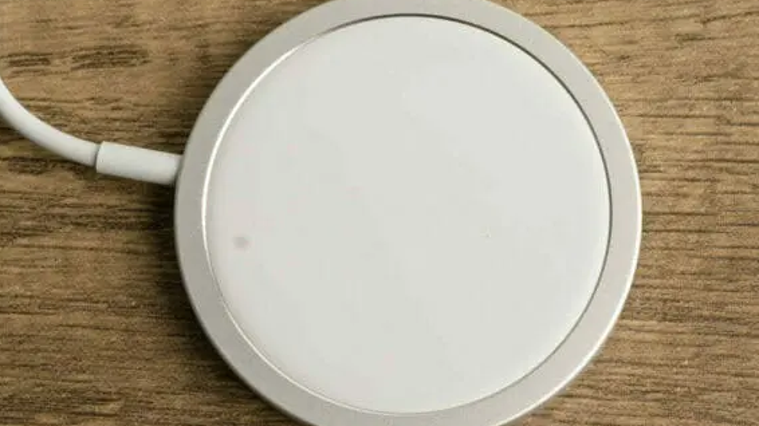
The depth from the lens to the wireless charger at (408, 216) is 21 centimeters.
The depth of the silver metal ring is 21 centimeters.
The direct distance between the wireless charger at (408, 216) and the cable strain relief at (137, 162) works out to 3 centimeters.
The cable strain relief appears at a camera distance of 22 centimeters.
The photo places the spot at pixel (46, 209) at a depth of 22 centimeters.
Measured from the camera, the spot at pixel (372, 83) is 22 centimeters away.
